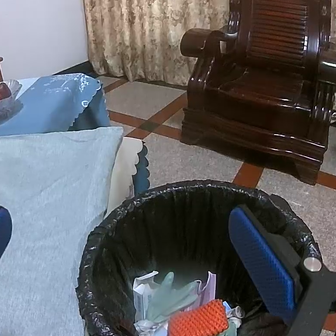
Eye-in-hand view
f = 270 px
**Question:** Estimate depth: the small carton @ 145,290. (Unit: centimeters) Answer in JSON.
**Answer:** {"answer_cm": 48.1}

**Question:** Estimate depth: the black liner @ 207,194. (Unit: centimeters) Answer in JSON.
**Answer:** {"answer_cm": 46.2}

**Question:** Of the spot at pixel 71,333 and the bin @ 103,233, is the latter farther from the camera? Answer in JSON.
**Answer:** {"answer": true}

